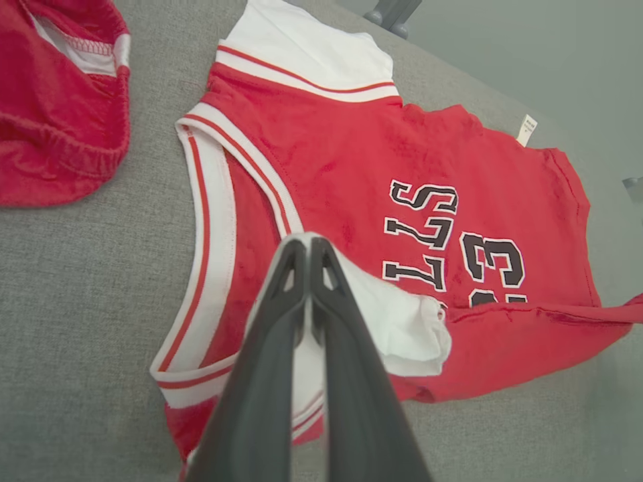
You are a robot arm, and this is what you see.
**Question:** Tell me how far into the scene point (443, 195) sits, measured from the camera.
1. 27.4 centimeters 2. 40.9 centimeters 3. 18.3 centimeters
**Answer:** 1. 27.4 centimeters

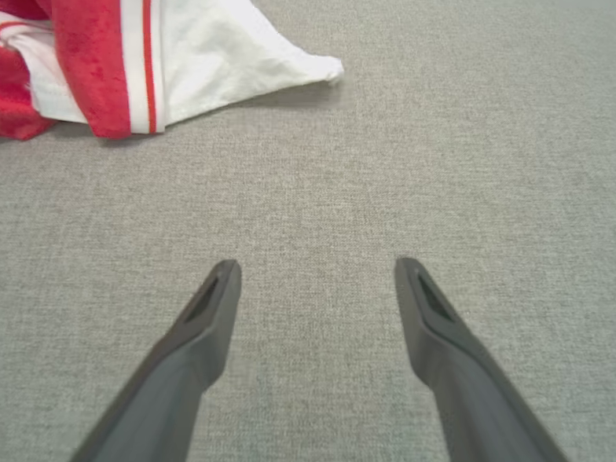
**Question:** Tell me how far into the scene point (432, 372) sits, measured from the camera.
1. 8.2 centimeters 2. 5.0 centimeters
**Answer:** 1. 8.2 centimeters

